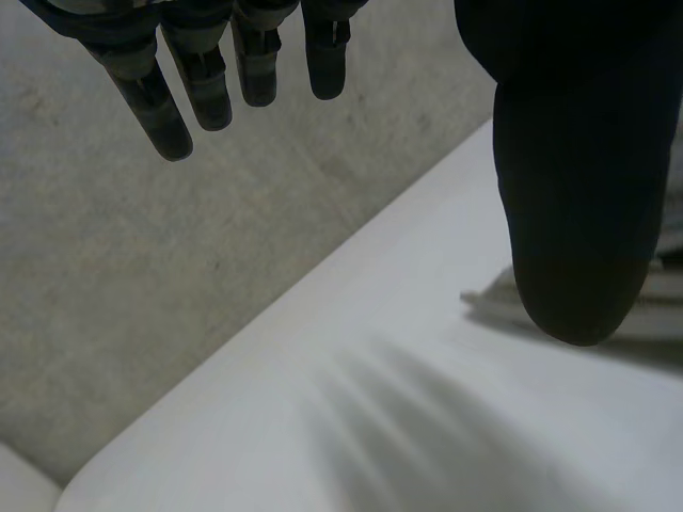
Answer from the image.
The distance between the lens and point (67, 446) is 58.3 centimetres.
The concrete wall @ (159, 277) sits 60.3 centimetres from the camera.
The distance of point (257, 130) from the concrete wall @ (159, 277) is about 26.1 centimetres.
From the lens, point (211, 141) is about 60.8 centimetres away.
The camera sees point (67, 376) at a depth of 57.5 centimetres.
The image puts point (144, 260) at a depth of 59.3 centimetres.
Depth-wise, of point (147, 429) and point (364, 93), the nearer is point (147, 429).
